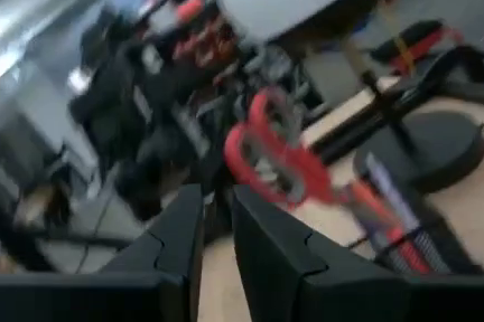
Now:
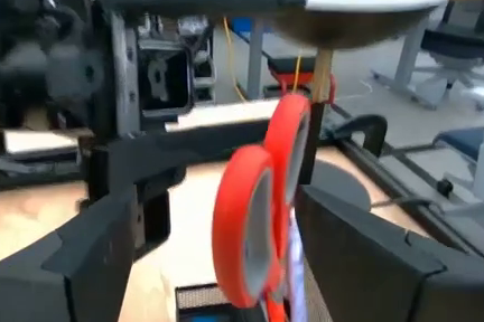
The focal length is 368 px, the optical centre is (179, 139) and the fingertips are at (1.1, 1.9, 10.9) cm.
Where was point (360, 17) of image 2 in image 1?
[337, 8]
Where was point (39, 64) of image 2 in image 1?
[150, 149]
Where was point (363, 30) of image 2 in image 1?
[351, 15]
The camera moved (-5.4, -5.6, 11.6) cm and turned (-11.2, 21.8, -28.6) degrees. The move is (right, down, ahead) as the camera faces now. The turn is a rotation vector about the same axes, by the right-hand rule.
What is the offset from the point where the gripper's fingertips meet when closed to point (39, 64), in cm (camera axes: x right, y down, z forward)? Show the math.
Same point in image 1: (150, 149)
Lens distortion: small
With the camera's turn undone = (150, 149) rotated by (11.2, -21.8, 28.6) degrees = (19, 21)
Parallax in y = 21 − 64 = -43 px
Pixels from centre = 21 − 139 = -118 px
Depth = (focal length × move down − pixels from centre × move ahead) ÷ parallax = (368 × (-5.6) − (-118) × 11.6) ÷ (-43) = (-2060.8 − (-1368.8)) ÷ (-43) = -692 ÷ (-43) = 16.1 cm
Right of the camera = (x − centre x) × depth ÷ focal length = (39 − 179) × 16.1 ÷ 368 = -6.1 cm
Down from the camera = (y − centre y) × depth ÷ focal length = (64 − 139) × 16.1 ÷ 368 = -3.3 cm
Offset = (right, down, depth) − fingertips = (-6.1, -3.3, 16.1) − (1.1, 1.9, 10.9) = (-7.2, -5.2, 5.2) cm
Between the fingers? no
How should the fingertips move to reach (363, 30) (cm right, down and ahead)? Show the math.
Same point in image 1: (351, 15)
Lens distortion: small
With the camera's turn undone = (351, 15) rotated by (11.2, -21.8, 28.6) degrees = (262, 14)
Parallax in x = 262 − 363 = -101 px
Pixels from centre = 262 − 179 = 83 px
Depth = (focal length × move right − pixels from centre × move ahead) ÷ parallax = (368 × (-5.4) − 83 × 11.6) ÷ (-101) = (-1987.2 − 962.8) ÷ (-101) = -2950 ÷ (-101) = 29.2 cm
Right of the camera = (x − centre x) × depth ÷ focal length = (363 − 179) × 29.2 ÷ 368 = 14.6 cm
Down from the camera = (y − centre y) × depth ÷ focal length = (30 − 139) × 29.2 ÷ 368 = -8.6 cm
Offset = (right, down, depth) − fingertips = (14.6, -8.6, 29.2) − (1.1, 1.9, 10.9) = (13.5, -10.5, 18.3) cm
Between the fingers? no
